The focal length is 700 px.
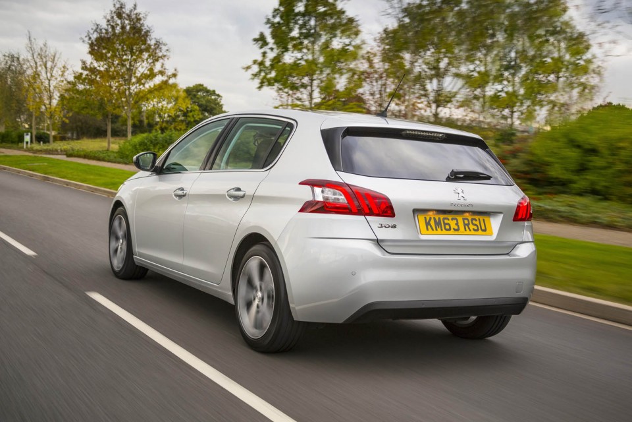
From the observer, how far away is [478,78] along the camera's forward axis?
52.7 ft

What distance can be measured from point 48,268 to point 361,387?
4.72 metres

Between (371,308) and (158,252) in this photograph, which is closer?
(371,308)

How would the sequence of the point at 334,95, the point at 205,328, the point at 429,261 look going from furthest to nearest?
1. the point at 334,95
2. the point at 205,328
3. the point at 429,261

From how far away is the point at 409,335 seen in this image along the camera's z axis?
213 inches

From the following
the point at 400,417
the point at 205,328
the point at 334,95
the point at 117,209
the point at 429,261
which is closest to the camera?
the point at 400,417

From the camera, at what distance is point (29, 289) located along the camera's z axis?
21.0 ft

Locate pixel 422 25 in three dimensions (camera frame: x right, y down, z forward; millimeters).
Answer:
(2325, -4027, 15133)

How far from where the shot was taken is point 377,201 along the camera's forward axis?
4172 millimetres

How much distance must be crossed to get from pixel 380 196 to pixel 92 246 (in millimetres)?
6170

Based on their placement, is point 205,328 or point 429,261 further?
point 205,328

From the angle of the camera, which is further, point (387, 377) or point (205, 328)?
point (205, 328)

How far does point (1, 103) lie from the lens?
2537 inches

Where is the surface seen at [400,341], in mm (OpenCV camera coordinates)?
(630, 973, 5184)

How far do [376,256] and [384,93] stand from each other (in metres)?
13.6

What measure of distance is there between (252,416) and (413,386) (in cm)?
108

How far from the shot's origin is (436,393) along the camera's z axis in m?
4.00

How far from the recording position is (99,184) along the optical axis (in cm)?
2017

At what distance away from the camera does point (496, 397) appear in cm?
398

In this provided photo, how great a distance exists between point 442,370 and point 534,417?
88 cm

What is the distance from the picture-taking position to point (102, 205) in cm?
1520

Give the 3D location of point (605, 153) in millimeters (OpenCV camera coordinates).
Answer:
(5830, -1147, 14031)

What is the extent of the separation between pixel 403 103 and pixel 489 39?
253 centimetres
